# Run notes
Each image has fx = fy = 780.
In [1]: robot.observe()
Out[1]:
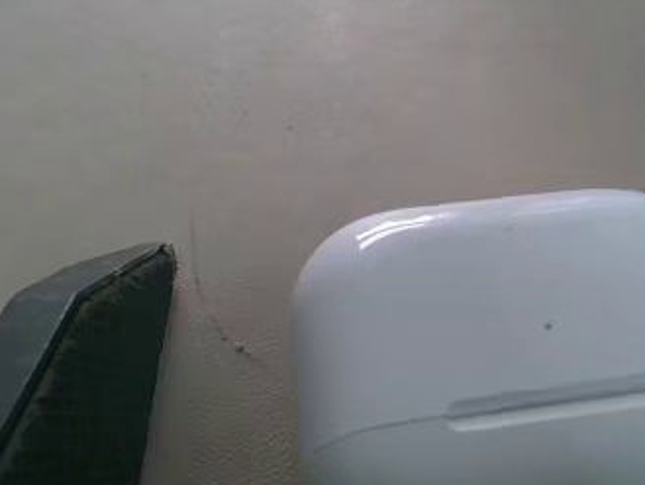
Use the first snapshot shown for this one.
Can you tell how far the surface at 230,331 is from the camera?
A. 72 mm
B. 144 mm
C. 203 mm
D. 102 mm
D

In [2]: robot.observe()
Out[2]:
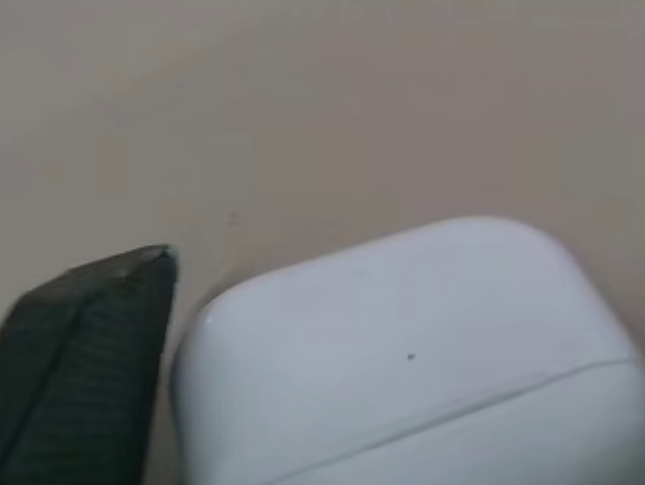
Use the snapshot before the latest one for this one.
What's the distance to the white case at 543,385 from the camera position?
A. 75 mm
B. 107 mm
A

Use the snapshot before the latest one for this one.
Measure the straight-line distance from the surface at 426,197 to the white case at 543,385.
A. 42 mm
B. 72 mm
A

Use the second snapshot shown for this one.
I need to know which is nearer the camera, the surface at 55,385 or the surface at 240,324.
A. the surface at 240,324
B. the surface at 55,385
B

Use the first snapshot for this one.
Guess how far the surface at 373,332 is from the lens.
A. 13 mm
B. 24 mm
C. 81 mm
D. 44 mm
C

